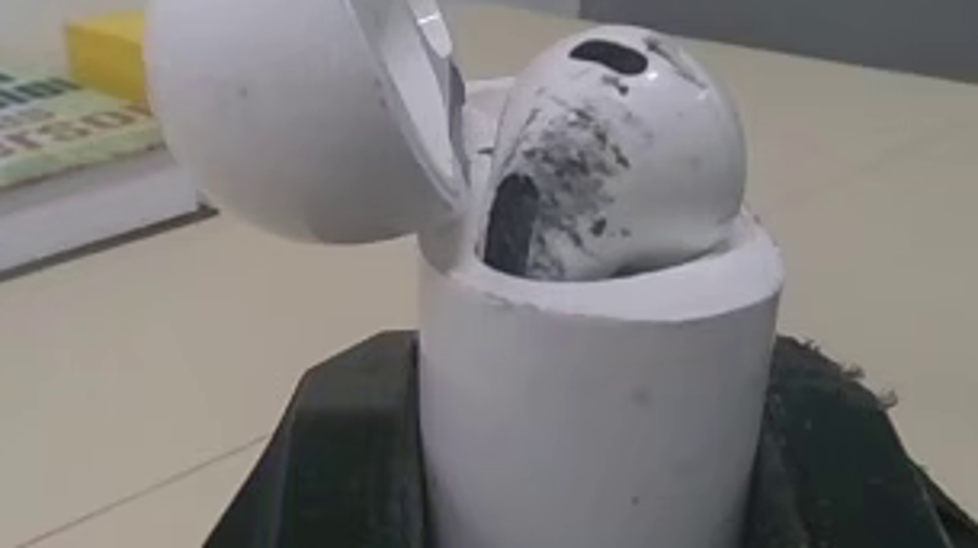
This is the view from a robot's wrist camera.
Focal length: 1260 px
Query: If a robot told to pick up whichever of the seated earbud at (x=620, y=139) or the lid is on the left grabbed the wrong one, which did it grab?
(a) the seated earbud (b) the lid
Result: a
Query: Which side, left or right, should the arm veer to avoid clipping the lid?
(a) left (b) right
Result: b
